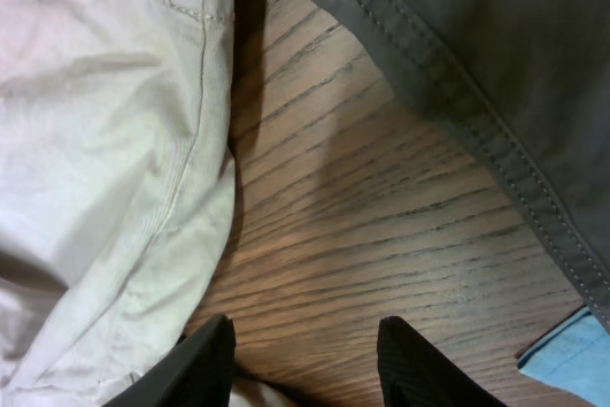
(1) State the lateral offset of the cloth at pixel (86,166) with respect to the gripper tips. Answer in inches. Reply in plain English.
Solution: The horizontal offset in the image from the tool tip to the cloth at pixel (86,166) is 4.0 inches to the left.
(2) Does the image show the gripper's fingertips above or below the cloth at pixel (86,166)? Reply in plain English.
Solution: In the image, the gripper's fingertips are below the cloth at pixel (86,166).
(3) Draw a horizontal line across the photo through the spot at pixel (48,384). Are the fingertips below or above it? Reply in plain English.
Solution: In the photo, the fingertips are above the spot at pixel (48,384).
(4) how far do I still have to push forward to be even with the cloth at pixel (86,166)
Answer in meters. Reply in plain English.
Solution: Along the tool axis, the cloth at pixel (86,166) sits beyond the tool tip by 0.089 meters.
